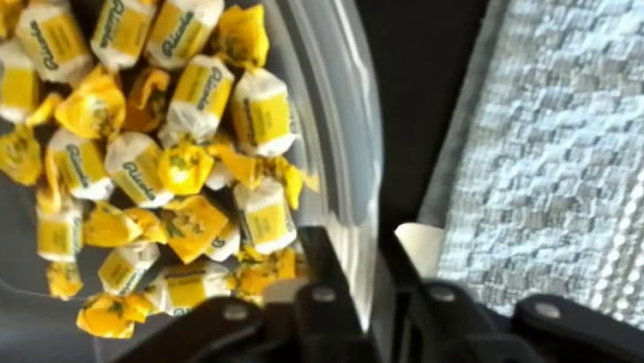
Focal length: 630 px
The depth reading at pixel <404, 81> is 19.9 centimetres.
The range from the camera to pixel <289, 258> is 19.2 centimetres.
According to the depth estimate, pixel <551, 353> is 12.0 centimetres from the camera.
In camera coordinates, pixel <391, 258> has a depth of 15.1 centimetres.
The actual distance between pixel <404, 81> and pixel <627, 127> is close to 6.6 centimetres.
